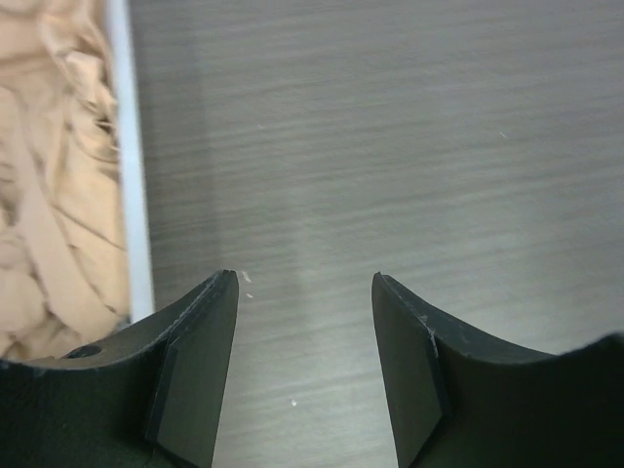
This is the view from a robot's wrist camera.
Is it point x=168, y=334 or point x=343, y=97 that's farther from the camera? Point x=343, y=97.
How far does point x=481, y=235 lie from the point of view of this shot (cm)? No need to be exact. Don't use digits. Thirty-seven centimetres.
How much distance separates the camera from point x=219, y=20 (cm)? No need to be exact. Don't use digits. Thirty-nine centimetres.
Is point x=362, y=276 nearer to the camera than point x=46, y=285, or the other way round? Point x=46, y=285.
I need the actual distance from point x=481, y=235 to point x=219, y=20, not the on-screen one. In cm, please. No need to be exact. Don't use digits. Thirty-four centimetres.
